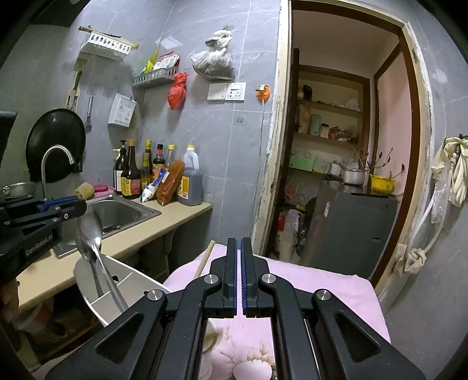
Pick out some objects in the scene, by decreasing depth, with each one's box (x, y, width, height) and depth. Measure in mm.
1. brown plastic bag: [298, 104, 13, 30], 1717 mm
2. plastic jug: [309, 114, 12, 22], 1699 mm
3. silver cooking pot: [340, 163, 26, 23], 1134 mm
4. gray refrigerator: [299, 181, 99, 98], 949 mm
5. yellow plastic pot: [370, 174, 25, 20], 932 mm
6. plastic jug: [177, 145, 26, 61], 729 mm
7. brown plastic bag: [156, 160, 29, 46], 710 mm
8. red plastic bag: [167, 72, 20, 38], 692 mm
9. stainless steel sink: [53, 195, 108, 64], 687 mm
10. white plastic basket: [108, 93, 28, 34], 684 mm
11. white plastic basket: [132, 67, 46, 21], 659 mm
12. metal spoon: [77, 205, 51, 107], 154 mm

